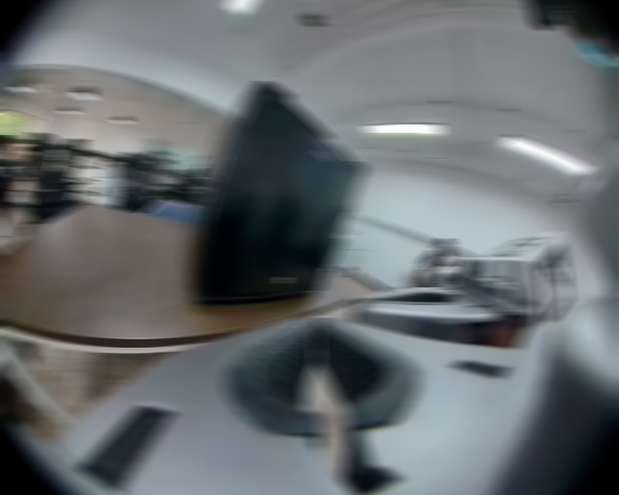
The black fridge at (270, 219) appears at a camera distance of 336 mm.
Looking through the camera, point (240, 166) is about 254 mm away.
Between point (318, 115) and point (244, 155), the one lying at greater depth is point (318, 115).
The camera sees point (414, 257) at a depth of 3072 mm.
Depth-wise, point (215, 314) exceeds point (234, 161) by 68 mm.
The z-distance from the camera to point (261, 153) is 266 mm.
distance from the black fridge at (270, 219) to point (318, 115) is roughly 3878 mm
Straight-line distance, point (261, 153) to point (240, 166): 50 mm.
